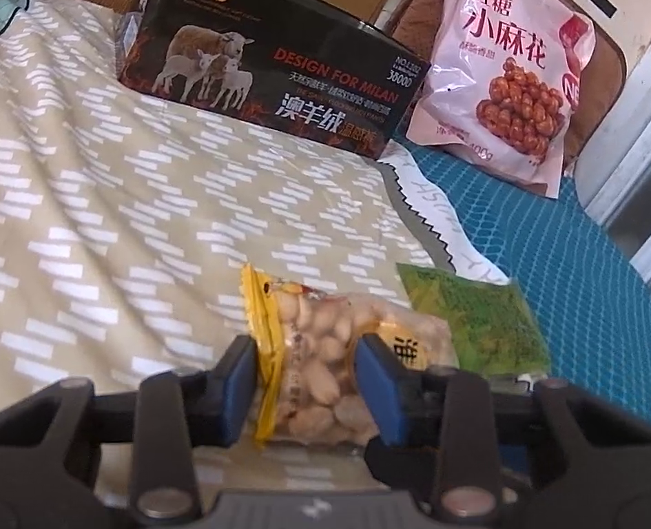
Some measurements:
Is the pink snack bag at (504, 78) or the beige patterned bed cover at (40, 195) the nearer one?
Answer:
The beige patterned bed cover, I think.
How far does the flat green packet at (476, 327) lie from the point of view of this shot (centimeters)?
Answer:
Approximately 23.7 centimeters.
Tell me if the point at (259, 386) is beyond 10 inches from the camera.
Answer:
No.
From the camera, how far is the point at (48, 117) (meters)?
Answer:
0.202 meters, roughly.
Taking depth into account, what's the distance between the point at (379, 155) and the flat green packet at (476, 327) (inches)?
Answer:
Somewhere around 7.2 inches.
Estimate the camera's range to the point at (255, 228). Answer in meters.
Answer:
Looks like 0.225 meters.
